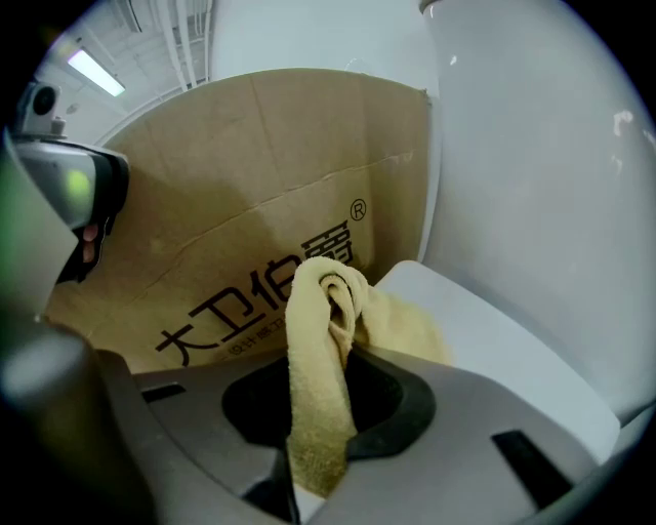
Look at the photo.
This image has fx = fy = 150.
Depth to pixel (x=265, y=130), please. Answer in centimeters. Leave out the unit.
11.7
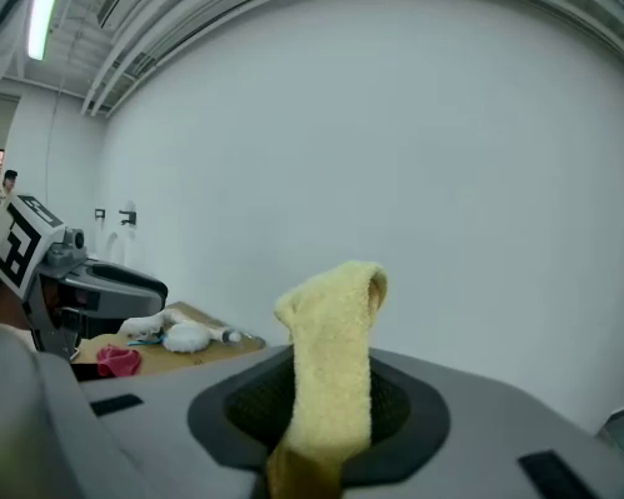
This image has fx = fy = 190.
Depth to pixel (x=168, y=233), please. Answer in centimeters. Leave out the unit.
100.6
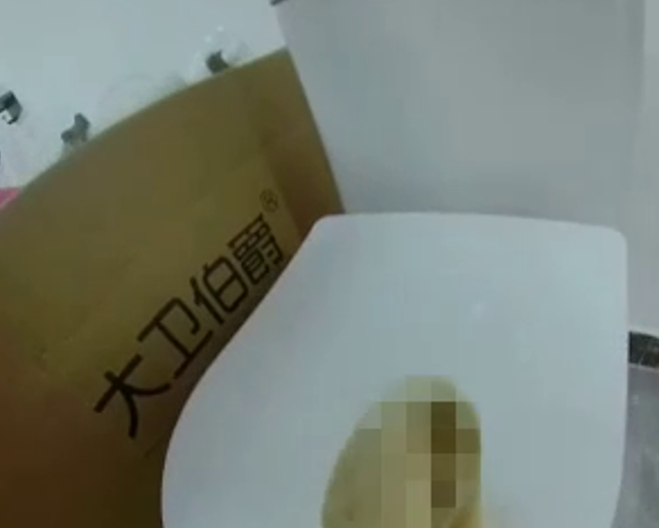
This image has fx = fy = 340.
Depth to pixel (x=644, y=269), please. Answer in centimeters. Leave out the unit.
48.4
